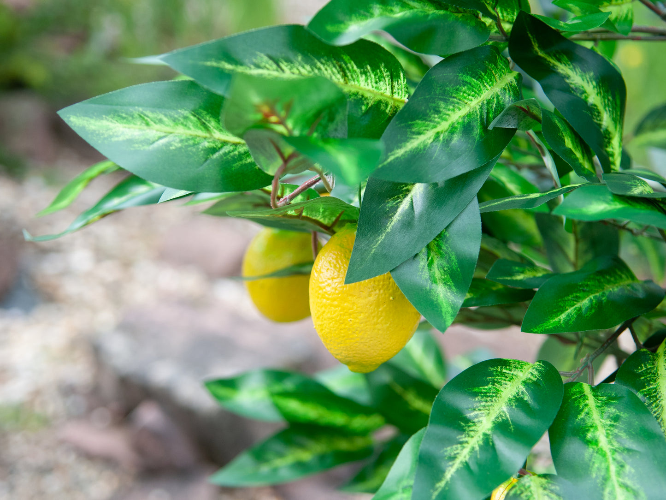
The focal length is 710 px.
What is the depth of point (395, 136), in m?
0.329
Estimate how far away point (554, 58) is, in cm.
38.1
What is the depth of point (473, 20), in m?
0.359
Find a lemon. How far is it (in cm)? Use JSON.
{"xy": [357, 308], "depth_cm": 38.2}
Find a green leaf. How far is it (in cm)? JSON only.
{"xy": [302, 61], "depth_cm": 32.7}
